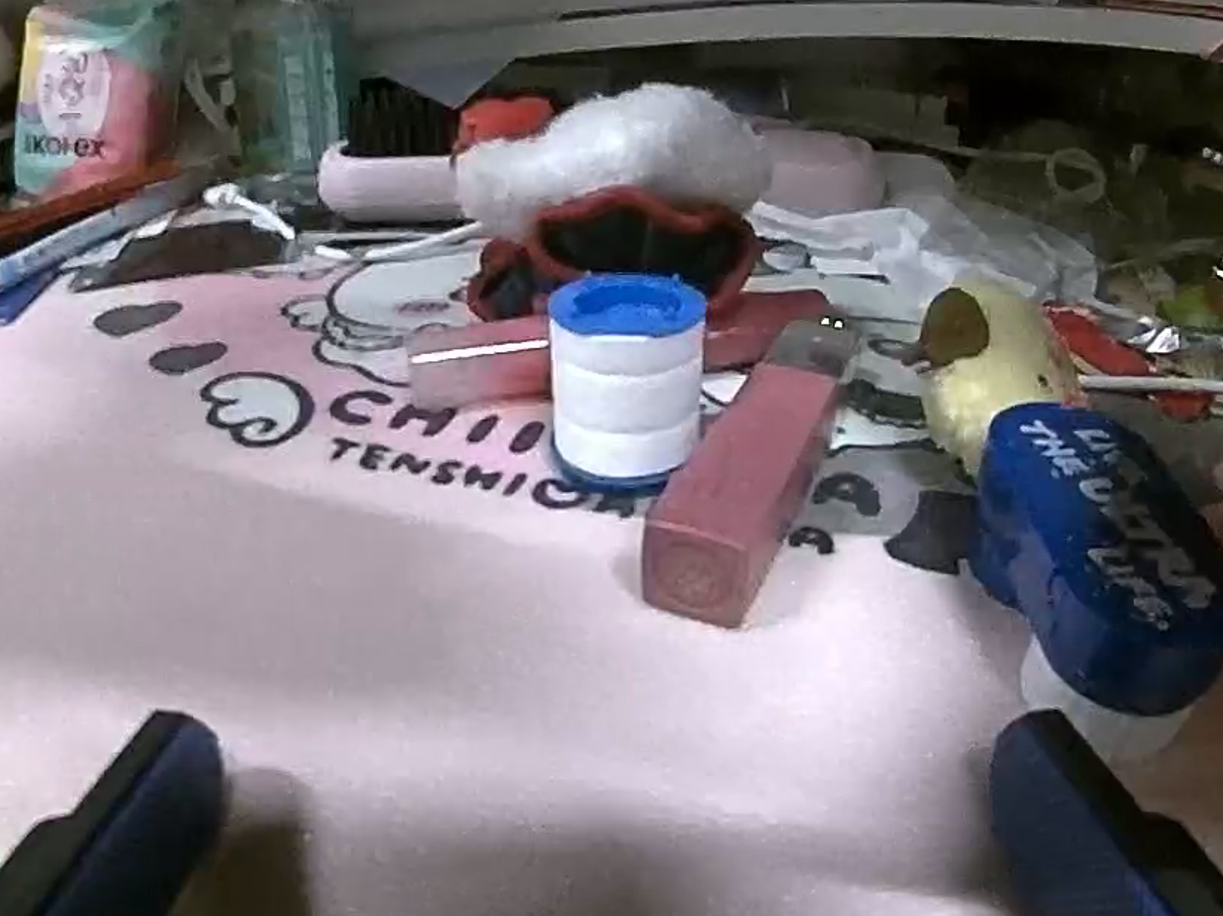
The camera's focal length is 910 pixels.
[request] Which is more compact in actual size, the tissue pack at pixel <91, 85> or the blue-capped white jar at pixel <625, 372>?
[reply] The blue-capped white jar.
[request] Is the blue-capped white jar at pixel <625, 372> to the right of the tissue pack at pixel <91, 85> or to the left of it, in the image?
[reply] Right.
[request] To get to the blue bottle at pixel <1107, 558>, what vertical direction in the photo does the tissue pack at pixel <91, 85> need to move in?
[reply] Down.
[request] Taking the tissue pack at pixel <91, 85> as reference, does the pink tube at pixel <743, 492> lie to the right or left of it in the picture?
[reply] Right.
